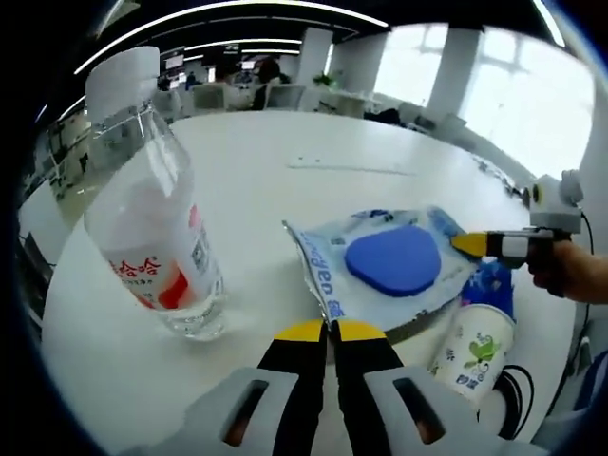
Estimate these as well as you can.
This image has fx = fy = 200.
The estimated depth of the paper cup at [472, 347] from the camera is 94 millimetres.
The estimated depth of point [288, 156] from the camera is 381 millimetres.
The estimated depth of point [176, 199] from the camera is 61 millimetres.
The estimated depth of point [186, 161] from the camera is 68 millimetres.
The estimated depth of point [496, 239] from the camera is 157 millimetres.
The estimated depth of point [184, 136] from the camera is 444 millimetres.
